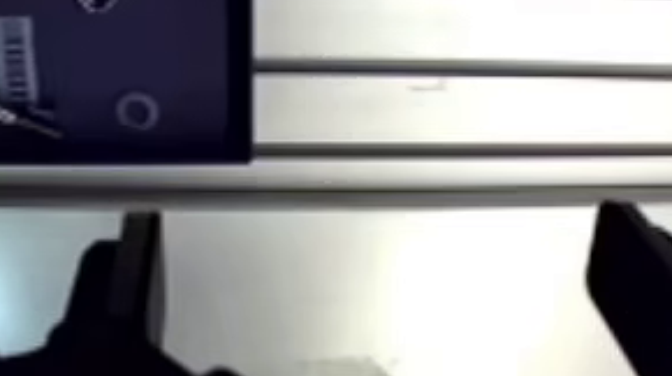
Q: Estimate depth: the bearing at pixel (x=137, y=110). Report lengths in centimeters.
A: 46.9 cm
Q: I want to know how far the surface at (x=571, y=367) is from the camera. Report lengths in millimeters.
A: 580 mm
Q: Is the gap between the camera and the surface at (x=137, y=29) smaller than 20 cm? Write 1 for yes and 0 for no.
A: 0
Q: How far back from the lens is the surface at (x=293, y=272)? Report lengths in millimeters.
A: 522 mm
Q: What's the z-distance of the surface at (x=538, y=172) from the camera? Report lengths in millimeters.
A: 522 mm
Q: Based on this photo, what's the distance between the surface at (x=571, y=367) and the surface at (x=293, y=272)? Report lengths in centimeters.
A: 20.7 cm
